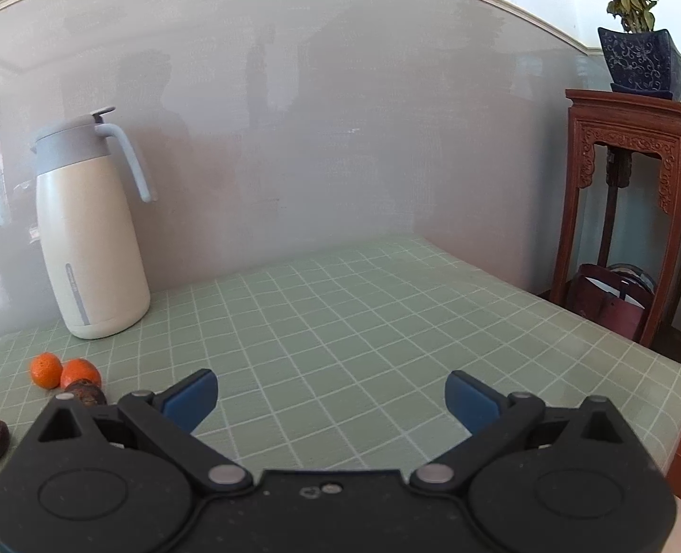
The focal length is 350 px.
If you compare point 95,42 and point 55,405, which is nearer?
point 55,405

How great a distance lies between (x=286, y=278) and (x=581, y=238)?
100.0 cm

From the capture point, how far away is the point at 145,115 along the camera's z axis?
411 millimetres

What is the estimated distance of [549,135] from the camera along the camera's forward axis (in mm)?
787

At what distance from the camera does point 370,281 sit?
18.57 inches

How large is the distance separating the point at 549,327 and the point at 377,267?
0.848 feet

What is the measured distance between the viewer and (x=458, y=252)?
0.741 m

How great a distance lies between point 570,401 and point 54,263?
1.780ft

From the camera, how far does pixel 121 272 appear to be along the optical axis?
0.364 meters

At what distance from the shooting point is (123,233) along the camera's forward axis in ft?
1.191

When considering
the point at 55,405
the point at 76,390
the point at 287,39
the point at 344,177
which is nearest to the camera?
the point at 55,405

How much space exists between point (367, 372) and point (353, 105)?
445 mm

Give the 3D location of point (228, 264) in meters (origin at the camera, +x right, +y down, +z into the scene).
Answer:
(-0.175, -0.019, 0.534)

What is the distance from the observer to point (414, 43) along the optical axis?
549 millimetres

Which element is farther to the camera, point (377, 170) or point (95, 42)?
point (377, 170)

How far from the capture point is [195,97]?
43.4cm

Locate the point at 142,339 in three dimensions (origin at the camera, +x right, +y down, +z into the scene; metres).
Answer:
(-0.229, 0.071, 0.358)

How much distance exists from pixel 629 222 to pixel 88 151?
126.9cm

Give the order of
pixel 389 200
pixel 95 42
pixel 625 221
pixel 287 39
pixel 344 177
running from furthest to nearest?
pixel 625 221
pixel 389 200
pixel 344 177
pixel 287 39
pixel 95 42

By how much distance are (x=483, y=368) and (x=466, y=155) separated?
534 millimetres

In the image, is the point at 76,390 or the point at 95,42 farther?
the point at 95,42

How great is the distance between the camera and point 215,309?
16.37 inches

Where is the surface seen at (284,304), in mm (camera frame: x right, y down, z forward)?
(-68, 33, 424)
